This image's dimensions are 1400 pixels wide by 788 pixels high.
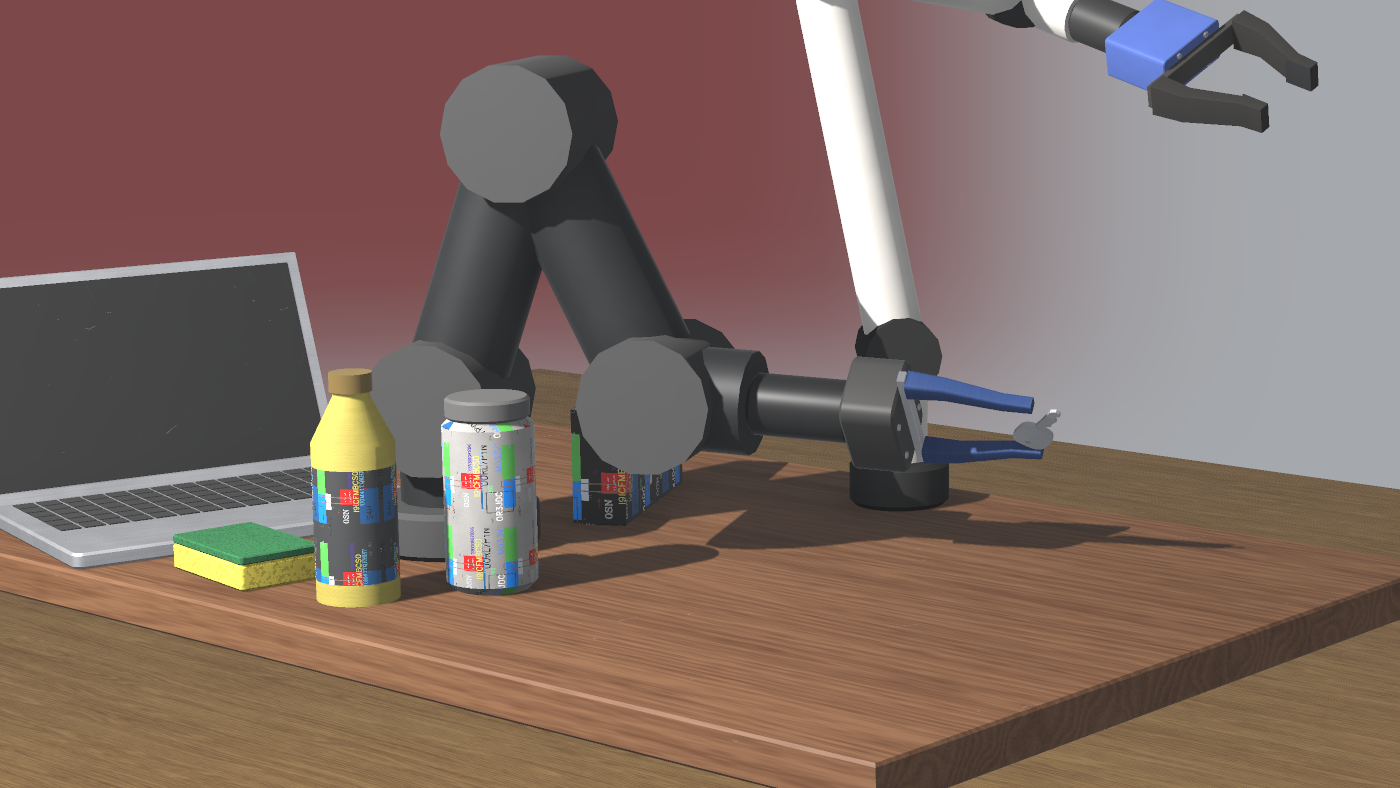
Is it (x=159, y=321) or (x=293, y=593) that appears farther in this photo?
(x=159, y=321)

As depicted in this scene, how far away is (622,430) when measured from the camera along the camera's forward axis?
2185mm

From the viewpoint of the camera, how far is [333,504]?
6.819 feet

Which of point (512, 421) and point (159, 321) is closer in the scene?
point (512, 421)

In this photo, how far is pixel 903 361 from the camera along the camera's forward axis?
215.6 centimetres

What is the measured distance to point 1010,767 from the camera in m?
4.82

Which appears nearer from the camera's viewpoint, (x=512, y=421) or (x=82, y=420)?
(x=512, y=421)

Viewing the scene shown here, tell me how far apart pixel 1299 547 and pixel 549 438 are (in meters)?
0.74

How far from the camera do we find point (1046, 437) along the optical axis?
2144 mm

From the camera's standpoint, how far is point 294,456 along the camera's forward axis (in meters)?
2.52

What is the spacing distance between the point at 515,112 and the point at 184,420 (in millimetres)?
489

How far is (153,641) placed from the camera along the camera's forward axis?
5716mm

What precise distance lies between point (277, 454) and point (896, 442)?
60.5cm

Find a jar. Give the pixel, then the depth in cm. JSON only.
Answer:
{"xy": [489, 492], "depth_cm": 209.7}

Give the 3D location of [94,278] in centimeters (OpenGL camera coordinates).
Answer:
(-49.1, 9.4, -247.7)

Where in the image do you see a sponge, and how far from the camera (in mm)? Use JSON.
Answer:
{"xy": [245, 556], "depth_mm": 2136}

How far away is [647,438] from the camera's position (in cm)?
218.1

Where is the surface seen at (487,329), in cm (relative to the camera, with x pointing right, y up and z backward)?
(-15.4, 4.7, -221.0)

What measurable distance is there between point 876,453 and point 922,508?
0.674 ft
